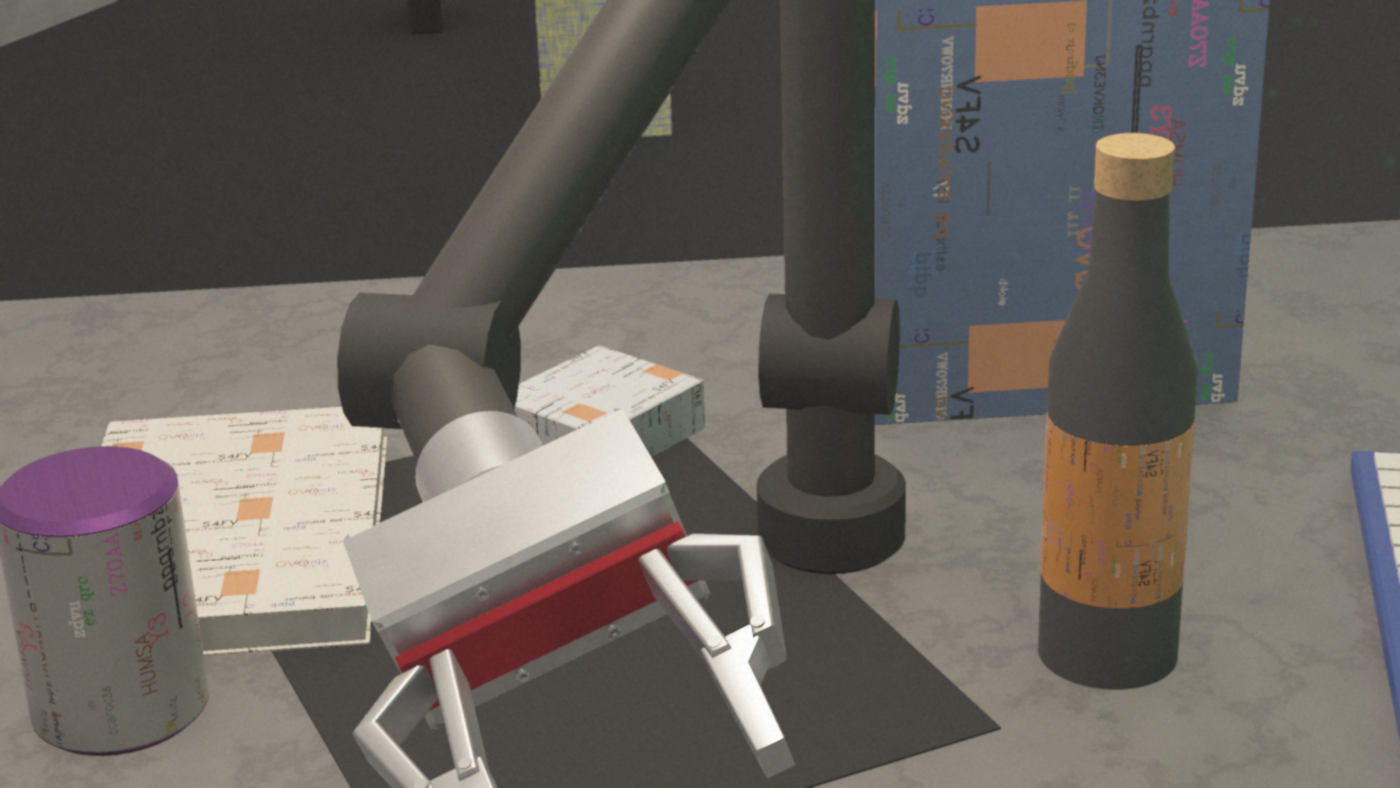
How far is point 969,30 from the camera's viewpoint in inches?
43.29

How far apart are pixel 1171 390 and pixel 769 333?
195 millimetres

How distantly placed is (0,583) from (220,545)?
11.0cm

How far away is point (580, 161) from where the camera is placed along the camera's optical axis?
87.3 cm

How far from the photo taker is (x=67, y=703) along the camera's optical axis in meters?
0.92

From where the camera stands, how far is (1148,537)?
92.2 cm

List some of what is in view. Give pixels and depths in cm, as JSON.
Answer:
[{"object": "can", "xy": [102, 599], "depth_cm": 89.6}]

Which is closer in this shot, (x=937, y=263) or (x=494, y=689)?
(x=494, y=689)

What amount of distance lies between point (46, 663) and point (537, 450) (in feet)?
0.86

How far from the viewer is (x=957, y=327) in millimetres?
1167

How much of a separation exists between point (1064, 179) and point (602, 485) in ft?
1.51

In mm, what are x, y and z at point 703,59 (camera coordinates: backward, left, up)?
(-4005, -6, 593)

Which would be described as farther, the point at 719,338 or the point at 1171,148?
the point at 719,338

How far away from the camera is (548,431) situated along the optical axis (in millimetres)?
1143

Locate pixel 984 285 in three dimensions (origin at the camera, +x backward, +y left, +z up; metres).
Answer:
(-1.158, -0.146, 0.056)

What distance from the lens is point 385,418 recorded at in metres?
0.87

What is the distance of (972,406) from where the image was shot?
118.7cm

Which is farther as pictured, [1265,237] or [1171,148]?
[1265,237]
